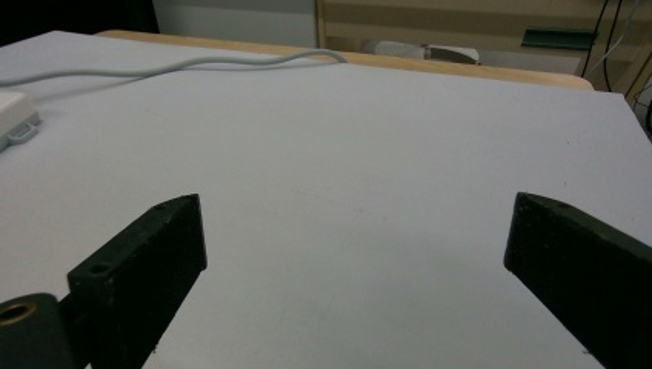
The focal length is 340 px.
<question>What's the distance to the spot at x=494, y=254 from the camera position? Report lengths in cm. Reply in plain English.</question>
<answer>Measured from the camera, the spot at x=494, y=254 is 17.8 cm away.</answer>
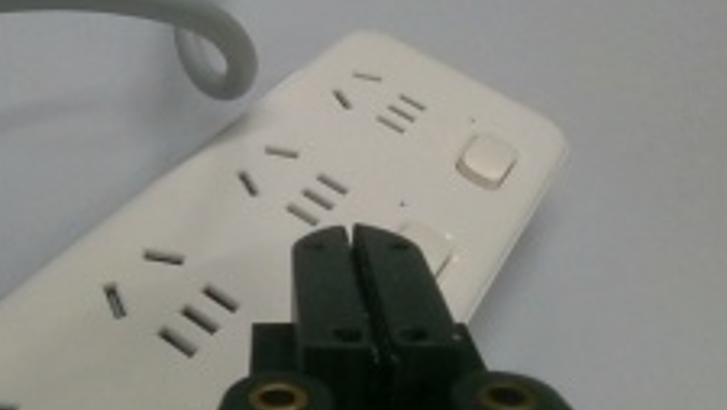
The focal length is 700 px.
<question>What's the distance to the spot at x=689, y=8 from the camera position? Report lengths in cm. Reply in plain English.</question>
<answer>Measured from the camera, the spot at x=689, y=8 is 34.8 cm away.</answer>
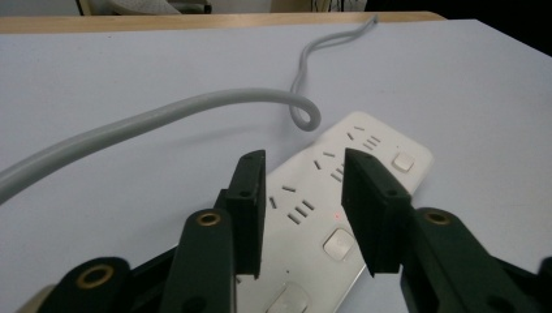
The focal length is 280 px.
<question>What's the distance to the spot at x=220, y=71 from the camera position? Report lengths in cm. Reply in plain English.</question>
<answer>Measured from the camera, the spot at x=220, y=71 is 28.9 cm away.</answer>
